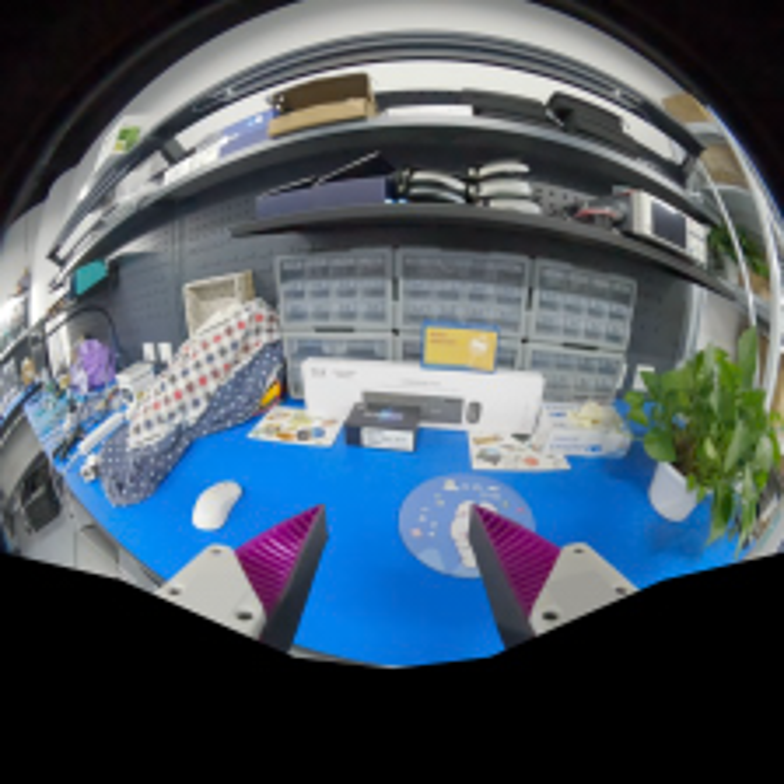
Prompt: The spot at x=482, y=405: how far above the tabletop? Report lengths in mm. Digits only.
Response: 67

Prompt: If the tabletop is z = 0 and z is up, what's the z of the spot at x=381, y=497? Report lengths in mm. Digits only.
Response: 0

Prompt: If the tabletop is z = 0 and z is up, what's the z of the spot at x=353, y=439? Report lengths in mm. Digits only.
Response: 17

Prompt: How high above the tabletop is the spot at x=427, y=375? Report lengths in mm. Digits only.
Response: 128

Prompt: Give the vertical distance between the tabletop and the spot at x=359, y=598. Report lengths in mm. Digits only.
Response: 0

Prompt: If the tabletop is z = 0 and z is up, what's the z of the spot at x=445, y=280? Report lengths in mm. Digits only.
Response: 316

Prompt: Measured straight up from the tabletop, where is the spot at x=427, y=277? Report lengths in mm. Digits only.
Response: 321

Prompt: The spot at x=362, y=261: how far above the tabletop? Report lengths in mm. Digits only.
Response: 354

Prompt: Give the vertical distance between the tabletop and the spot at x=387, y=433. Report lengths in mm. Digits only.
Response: 40

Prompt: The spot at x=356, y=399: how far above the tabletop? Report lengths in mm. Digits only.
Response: 59

